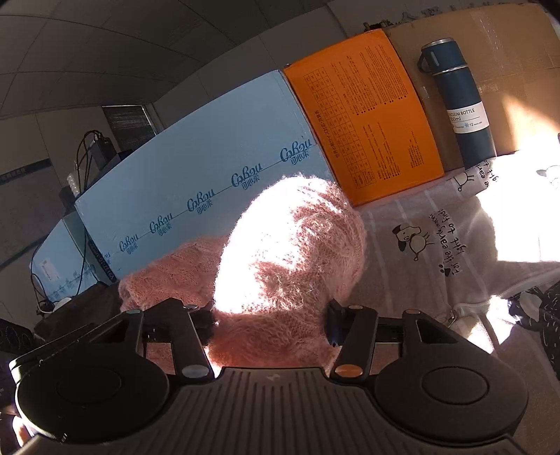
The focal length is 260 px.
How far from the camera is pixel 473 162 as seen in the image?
30.5cm

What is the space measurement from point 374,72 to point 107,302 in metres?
0.597

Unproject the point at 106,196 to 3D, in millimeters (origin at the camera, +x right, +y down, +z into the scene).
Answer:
(-308, -68, 418)

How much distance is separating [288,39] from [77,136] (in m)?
3.209

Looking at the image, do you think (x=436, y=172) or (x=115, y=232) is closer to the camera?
(x=436, y=172)

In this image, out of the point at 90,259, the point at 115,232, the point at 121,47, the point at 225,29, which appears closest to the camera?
the point at 115,232

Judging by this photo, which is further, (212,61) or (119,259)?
(212,61)

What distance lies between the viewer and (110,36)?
5.163 feet

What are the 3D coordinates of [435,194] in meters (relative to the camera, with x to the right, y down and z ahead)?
(0.229, -0.054, 0.311)

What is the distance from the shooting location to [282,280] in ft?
0.353

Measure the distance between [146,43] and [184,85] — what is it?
5.311ft

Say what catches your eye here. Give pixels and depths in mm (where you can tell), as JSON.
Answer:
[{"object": "blue vacuum bottle", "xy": [459, 102], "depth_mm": 269}, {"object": "sweater", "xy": [291, 252]}, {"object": "orange box", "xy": [368, 116], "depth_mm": 387}]

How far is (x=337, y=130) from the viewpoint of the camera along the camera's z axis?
41.6 centimetres

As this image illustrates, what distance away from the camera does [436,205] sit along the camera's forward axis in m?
0.290

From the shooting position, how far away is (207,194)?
1.359ft

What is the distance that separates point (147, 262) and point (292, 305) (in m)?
0.427

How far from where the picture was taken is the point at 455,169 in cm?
36.7

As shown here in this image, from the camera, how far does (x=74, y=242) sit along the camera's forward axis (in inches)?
18.57
